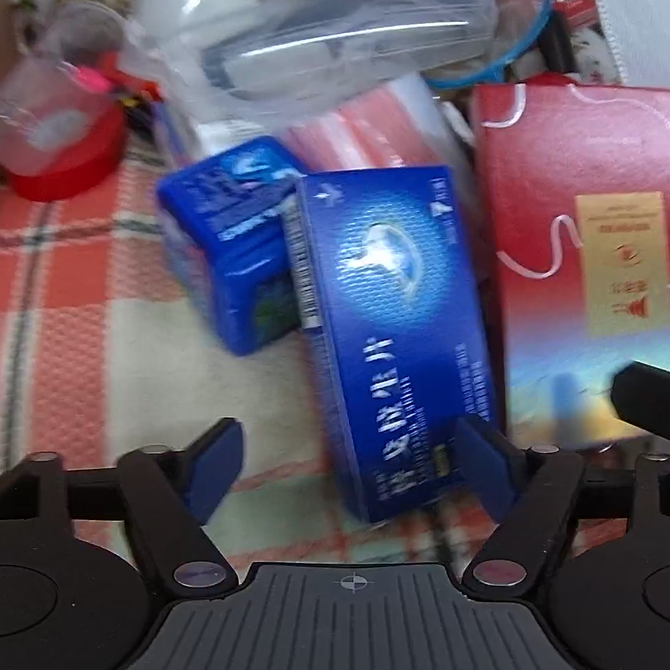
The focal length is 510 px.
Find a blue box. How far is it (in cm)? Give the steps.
Pixel: (376, 242)
Edge pixels: (363, 170), (424, 503)
Size in pixels = sqrt((424 - 363)^2 + (503 - 170)^2) = 339 px
True size ≈ 10.9 cm
Depth = focal length * true size / size in pixels = 510 * 10.9 / 339 = 16.4 cm
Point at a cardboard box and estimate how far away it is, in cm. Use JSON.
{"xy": [600, 187], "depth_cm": 16.6}
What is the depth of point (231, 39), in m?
0.18
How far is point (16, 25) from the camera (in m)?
0.26
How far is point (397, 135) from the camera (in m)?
0.20
